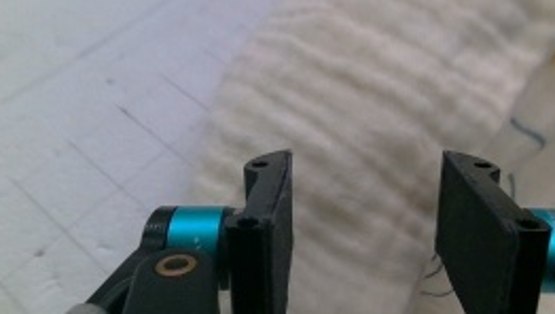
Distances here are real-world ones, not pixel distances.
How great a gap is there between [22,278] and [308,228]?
0.081m

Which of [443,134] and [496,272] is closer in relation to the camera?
[496,272]

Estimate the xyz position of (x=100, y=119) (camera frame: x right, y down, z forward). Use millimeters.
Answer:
(-59, -12, 160)

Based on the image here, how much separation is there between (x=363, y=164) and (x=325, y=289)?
0.030m

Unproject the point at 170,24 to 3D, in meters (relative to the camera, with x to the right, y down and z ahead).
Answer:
(-0.042, -0.052, 0.188)

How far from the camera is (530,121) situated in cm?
13.0

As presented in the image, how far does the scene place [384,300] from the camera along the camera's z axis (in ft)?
0.316

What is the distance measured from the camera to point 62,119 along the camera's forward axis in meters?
0.160

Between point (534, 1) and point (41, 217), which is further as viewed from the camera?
point (41, 217)

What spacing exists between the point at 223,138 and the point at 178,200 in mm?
23

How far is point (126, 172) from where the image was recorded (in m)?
0.148

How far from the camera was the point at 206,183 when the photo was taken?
0.128m

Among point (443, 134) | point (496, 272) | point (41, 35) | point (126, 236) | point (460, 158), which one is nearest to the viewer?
point (496, 272)

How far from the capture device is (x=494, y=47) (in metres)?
0.119

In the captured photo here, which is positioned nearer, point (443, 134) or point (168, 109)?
point (443, 134)

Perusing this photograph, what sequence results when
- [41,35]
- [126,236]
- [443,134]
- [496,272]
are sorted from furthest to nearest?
[41,35]
[126,236]
[443,134]
[496,272]

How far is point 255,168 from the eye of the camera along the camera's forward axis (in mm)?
93

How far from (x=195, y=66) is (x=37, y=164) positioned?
6.2 cm

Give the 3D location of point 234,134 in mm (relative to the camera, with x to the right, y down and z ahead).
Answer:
(-12, -6, 129)

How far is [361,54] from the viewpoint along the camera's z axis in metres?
0.120

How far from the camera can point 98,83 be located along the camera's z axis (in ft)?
0.558

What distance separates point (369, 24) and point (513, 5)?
40mm

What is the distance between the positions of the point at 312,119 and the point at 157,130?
63 mm
